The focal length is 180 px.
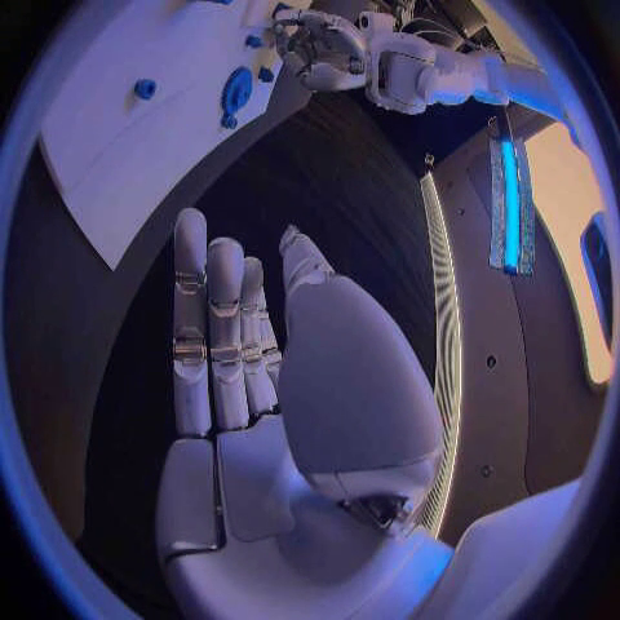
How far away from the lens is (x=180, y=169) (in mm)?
168

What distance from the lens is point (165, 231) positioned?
215 millimetres
